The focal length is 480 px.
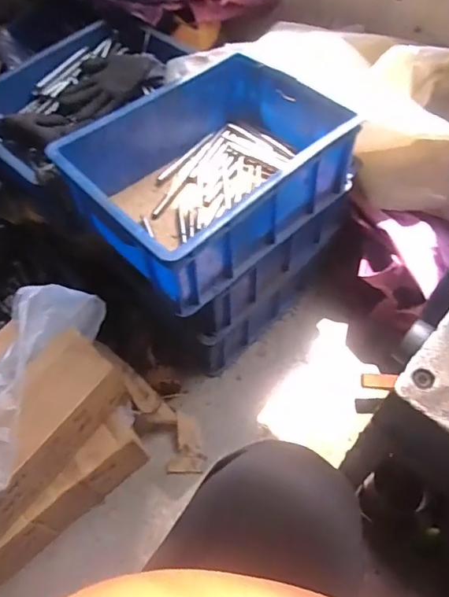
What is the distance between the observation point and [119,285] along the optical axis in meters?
0.908

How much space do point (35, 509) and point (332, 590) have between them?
54.3 centimetres

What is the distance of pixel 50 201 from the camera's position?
832 millimetres

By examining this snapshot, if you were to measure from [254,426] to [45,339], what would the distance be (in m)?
0.432

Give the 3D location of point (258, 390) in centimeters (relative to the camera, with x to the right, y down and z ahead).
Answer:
(6.8, 18.1, 93.9)

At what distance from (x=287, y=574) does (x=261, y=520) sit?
4.0 cm

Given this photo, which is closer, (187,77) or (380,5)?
(187,77)

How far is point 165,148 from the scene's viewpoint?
84.0 centimetres

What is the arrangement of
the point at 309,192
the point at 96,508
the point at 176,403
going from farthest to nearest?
the point at 176,403, the point at 96,508, the point at 309,192

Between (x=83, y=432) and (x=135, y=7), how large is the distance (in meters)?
0.799

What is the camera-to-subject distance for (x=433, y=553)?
70.8 centimetres

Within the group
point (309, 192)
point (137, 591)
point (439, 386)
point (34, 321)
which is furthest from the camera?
point (309, 192)

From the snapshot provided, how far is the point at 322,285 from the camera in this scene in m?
1.001

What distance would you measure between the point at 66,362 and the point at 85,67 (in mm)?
597

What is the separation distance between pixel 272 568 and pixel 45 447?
431 mm

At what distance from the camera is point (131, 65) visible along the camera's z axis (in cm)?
90.6

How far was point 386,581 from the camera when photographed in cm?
73.8

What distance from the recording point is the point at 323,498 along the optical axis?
375 millimetres

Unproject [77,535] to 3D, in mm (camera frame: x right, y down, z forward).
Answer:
(-247, 398, 811)

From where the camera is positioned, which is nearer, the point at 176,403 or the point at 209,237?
the point at 209,237

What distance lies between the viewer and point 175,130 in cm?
83.2

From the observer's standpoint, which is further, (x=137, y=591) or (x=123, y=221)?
(x=123, y=221)

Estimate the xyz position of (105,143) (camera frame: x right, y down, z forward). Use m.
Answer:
(-0.185, -0.241, 0.748)
